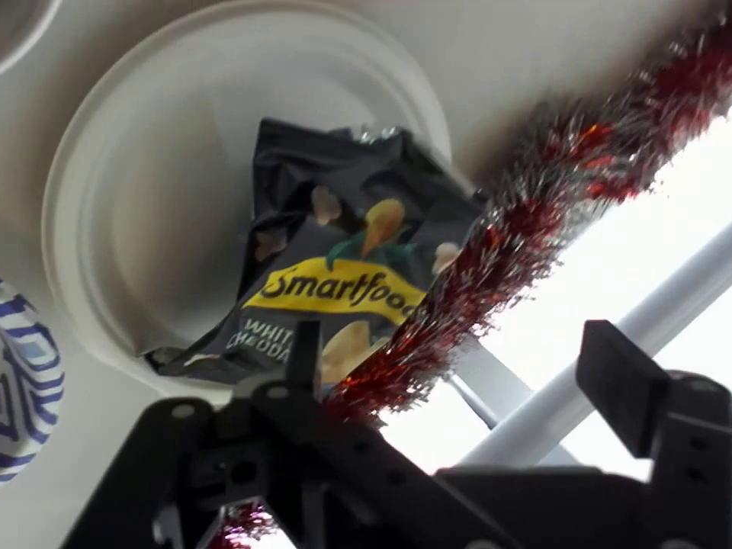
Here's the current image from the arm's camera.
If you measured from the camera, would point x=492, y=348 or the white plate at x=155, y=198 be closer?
The nearer one is the white plate at x=155, y=198.
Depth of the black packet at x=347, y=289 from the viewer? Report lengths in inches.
It's roughly 10.2in from the lens.
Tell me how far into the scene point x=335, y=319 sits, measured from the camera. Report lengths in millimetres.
Approximately 271mm.
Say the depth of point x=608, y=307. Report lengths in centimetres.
Close to 51.4cm.
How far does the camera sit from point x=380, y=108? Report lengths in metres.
Point x=380, y=108 sits about 0.307m away.
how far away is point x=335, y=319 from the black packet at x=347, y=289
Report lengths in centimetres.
Looks like 2.0cm.
